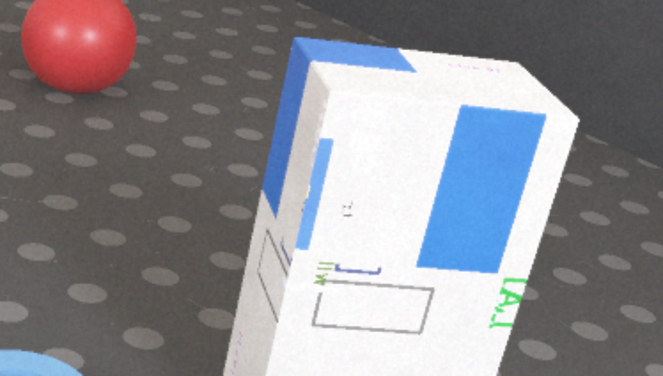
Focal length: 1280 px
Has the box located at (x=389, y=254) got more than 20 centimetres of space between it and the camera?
Yes
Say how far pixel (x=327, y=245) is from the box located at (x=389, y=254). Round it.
~3 centimetres
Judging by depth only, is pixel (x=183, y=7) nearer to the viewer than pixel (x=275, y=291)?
No
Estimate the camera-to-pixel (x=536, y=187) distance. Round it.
~52 centimetres
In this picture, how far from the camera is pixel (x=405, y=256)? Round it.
~52 centimetres
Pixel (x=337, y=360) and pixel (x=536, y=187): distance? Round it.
~11 centimetres
